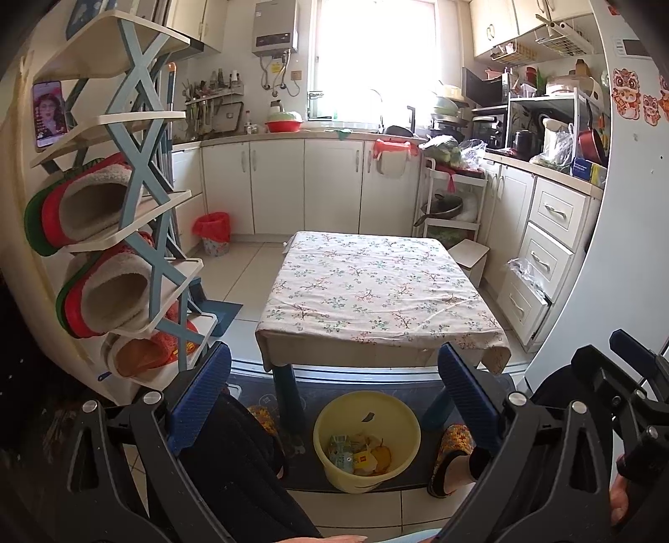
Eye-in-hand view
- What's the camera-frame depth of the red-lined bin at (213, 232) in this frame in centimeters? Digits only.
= 155.1
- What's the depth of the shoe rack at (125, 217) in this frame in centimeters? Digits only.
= 26.8
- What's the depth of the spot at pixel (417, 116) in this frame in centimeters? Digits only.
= 175.0
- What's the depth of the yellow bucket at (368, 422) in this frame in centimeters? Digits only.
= 58.1
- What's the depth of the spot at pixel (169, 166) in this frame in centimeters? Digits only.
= 68.5
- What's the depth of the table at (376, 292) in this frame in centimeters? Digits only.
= 58.1
